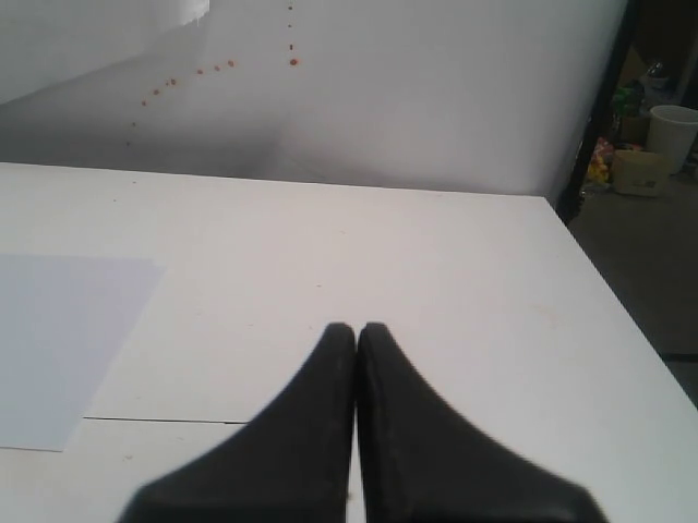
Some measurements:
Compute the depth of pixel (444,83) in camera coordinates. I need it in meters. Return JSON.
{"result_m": 0.707}
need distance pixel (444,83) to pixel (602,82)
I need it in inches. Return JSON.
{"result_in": 8.3}
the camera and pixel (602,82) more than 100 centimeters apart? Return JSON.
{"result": false}
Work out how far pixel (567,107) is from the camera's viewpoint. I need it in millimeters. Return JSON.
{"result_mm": 722}
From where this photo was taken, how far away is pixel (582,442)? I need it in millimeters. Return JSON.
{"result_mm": 381}
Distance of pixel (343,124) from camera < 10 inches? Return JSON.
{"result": false}
